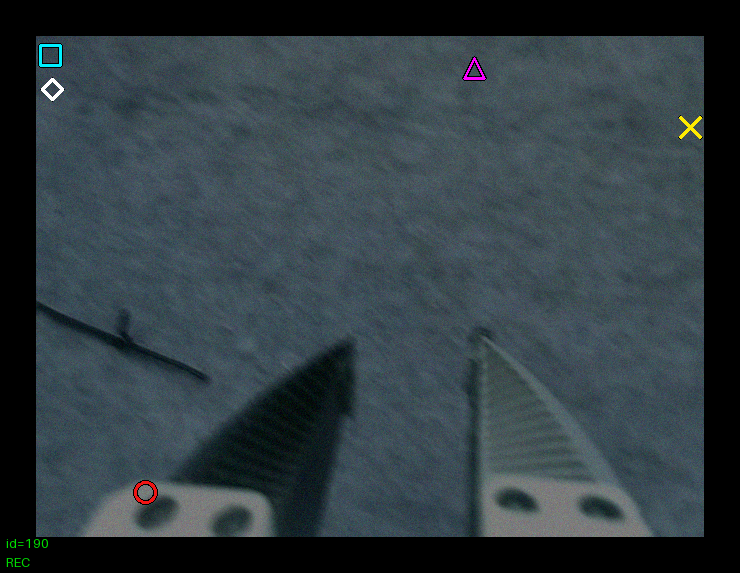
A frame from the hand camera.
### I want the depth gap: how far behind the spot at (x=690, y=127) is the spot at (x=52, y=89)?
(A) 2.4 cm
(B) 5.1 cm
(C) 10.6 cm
A

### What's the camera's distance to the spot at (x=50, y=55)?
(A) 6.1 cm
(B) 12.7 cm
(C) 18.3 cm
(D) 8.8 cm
C

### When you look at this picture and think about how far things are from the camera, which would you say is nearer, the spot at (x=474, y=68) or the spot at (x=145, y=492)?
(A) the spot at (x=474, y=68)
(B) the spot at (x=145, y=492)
B

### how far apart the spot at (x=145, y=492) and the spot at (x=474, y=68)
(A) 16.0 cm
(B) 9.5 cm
A

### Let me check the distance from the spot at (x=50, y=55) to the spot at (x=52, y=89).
1.5 cm

